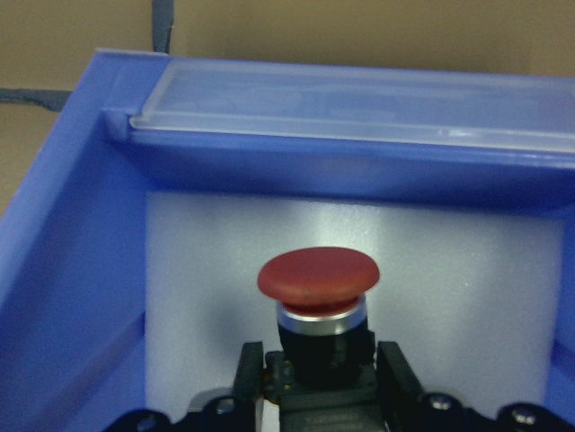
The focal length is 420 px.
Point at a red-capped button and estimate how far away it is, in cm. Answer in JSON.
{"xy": [314, 281], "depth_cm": 13.3}
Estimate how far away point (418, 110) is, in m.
0.140
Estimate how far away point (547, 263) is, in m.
0.172
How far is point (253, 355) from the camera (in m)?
0.145
